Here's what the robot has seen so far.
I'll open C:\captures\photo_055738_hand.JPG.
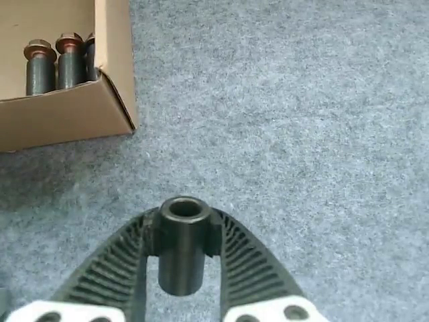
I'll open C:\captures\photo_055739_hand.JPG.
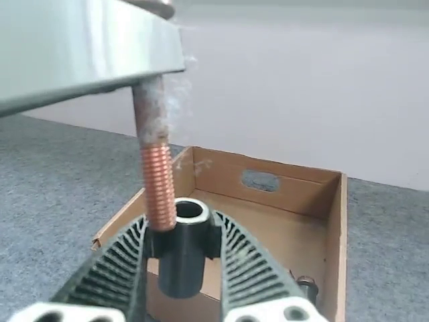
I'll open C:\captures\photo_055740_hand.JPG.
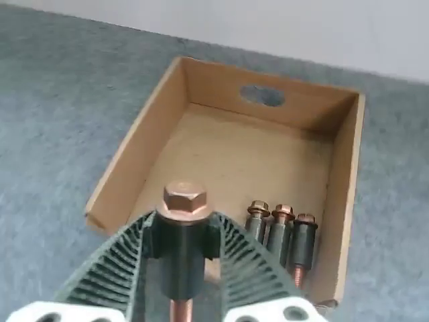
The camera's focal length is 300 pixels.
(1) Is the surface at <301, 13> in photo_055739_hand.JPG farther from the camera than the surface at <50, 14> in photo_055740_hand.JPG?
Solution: no
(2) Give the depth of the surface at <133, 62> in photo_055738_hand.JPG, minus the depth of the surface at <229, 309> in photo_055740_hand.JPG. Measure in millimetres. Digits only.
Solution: 148
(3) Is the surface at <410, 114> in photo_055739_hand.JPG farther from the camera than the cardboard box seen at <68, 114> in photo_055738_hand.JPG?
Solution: yes
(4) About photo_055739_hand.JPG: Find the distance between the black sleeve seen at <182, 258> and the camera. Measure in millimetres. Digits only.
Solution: 110
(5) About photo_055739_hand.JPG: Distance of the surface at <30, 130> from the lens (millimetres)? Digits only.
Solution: 624
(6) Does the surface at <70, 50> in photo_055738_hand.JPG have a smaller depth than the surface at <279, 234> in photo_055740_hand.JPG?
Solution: yes
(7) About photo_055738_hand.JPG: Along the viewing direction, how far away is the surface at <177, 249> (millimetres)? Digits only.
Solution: 110
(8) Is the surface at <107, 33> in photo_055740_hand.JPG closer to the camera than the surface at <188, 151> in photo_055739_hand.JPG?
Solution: no
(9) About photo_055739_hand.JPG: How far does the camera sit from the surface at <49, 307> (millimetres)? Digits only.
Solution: 72
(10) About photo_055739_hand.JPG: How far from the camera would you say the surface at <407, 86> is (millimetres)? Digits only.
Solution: 365
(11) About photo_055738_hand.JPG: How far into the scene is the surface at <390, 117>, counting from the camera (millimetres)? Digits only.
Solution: 212
